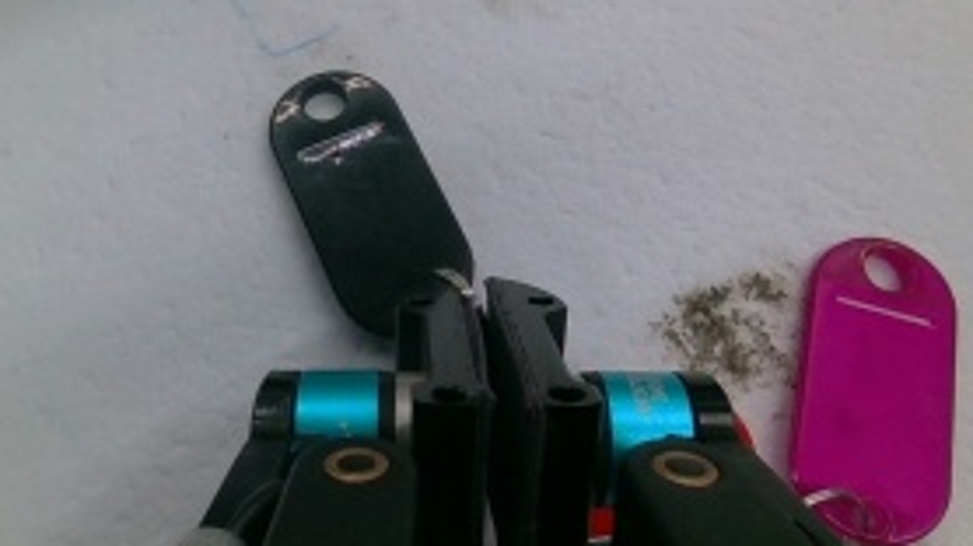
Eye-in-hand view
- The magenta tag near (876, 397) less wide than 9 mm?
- no
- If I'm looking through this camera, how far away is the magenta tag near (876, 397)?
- 110 mm
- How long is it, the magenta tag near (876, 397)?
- 47 mm
